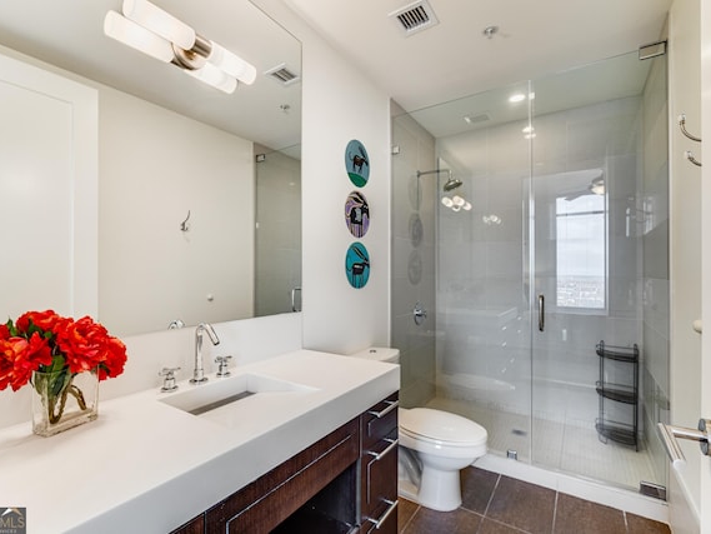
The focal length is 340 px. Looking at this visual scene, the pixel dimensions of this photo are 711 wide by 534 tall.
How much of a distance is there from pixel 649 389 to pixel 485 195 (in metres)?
1.75

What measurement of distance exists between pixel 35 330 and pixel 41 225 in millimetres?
302

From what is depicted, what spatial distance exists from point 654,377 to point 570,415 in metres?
0.73

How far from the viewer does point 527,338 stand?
2.77m

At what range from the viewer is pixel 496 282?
2.91m

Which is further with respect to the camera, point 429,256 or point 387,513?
point 429,256

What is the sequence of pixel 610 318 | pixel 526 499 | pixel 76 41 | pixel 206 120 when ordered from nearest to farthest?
pixel 76 41
pixel 206 120
pixel 526 499
pixel 610 318

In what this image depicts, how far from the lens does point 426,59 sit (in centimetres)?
215

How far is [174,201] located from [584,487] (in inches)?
103

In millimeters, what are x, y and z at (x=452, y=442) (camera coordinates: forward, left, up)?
(1811, -507, -914)

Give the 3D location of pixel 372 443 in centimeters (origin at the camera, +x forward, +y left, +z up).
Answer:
(130, -6, -67)

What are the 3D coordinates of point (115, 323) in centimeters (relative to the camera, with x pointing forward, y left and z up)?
(108, 77, -18)

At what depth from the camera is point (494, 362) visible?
9.60 ft

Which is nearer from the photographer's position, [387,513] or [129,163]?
[129,163]

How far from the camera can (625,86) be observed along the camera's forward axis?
7.87ft

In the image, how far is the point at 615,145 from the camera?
257 cm

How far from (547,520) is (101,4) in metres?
2.91

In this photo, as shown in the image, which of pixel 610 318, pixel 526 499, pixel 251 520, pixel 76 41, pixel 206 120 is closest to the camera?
pixel 251 520

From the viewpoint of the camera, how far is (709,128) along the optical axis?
66 cm

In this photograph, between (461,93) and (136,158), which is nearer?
(136,158)

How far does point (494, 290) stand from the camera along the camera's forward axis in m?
2.93

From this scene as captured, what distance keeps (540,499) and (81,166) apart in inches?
106

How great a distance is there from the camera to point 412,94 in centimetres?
262
